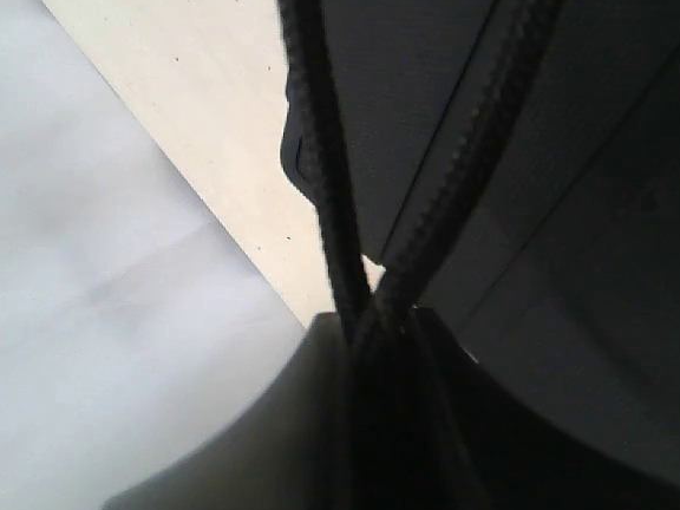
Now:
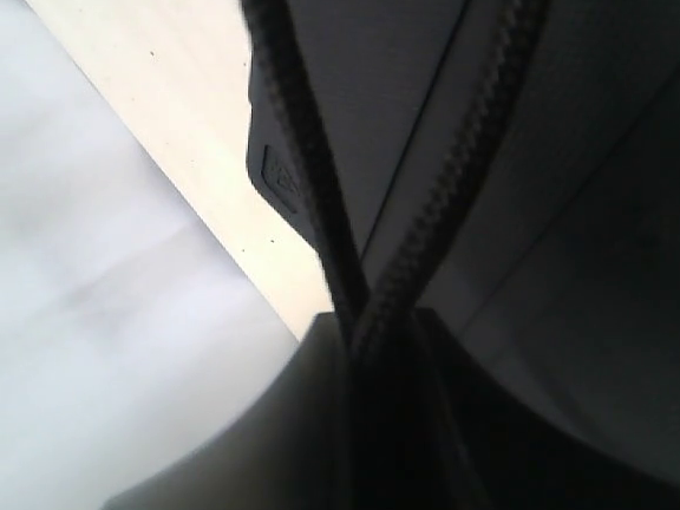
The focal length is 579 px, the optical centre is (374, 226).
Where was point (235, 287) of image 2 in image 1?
[249, 284]
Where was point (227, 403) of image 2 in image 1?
[242, 394]
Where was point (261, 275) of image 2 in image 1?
[275, 272]
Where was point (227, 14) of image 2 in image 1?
[254, 22]
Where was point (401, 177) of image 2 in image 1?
[432, 162]
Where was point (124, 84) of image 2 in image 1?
[146, 89]
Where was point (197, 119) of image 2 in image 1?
[219, 122]
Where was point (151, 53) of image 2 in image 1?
[176, 59]
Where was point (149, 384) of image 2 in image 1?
[168, 375]
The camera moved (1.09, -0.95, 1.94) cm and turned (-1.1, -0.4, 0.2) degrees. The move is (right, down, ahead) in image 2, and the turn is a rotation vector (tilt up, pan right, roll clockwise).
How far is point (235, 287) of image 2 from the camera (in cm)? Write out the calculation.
Same point in image 1: (249, 284)
Lens distortion: small
With the camera's turn undone = (249, 284) rotated by (1.1, 0.4, -0.2) degrees = (254, 273)
Parallax in x = 254 - 235 = 19 px
Pixels from centre = 254 - 374 = -120 px
Depth = (focal length * move right - pixels from centre * move ahead) / parallax = (579 * 1.09 - (-120) * 1.94) / 19 = (631.11 - (-232.8)) / 19 = 863.91 / 19 = 45.5 cm
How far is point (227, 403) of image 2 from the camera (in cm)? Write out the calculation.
Same point in image 1: (242, 394)
Lens distortion: small
With the camera's turn undone = (242, 394) rotated by (1.1, 0.4, -0.2) degrees = (248, 382)
Parallax in x = 248 - 227 = 21 px
Pixels from centre = 248 - 374 = -126 px
Depth = (focal length * move right - pixels from centre * move ahead) / parallax = (579 * 1.09 - (-126) * 1.94) / 21 = (631.11 - (-244.44)) / 21 = 875.55 / 21 = 41.7 cm
